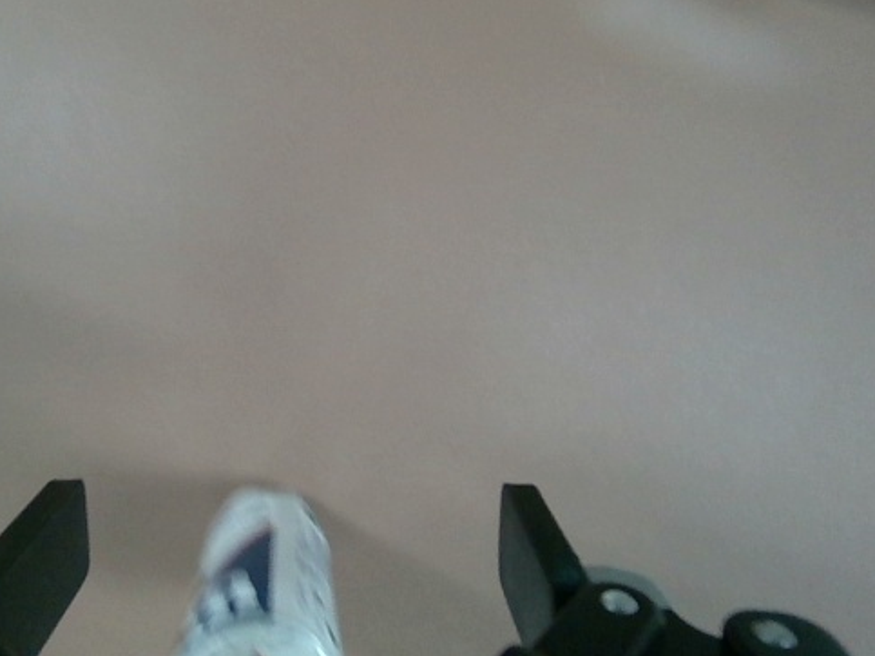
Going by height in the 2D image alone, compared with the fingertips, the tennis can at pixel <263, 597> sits lower.
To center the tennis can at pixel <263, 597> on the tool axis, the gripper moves 2.5 centimeters to the left and 11.4 centimeters down.
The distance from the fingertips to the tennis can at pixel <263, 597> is 19.7 centimeters.
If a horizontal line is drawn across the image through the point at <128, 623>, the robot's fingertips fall above it.
